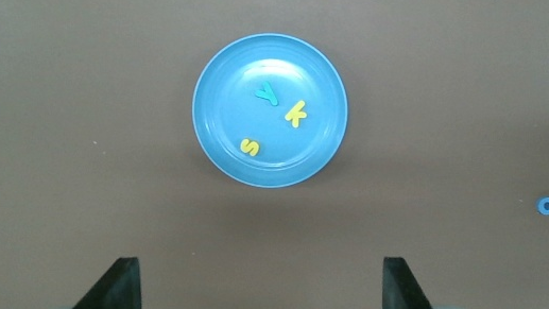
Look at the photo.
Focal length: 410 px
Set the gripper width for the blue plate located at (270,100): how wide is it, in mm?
196 millimetres
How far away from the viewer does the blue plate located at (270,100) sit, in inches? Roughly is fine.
21 inches
